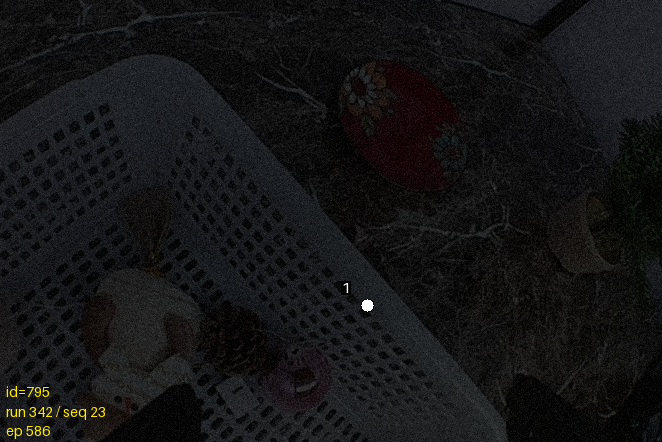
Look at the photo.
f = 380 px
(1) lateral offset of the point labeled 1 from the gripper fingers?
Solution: 0.009 meters to the right
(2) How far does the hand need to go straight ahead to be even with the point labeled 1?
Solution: 0.101 meters
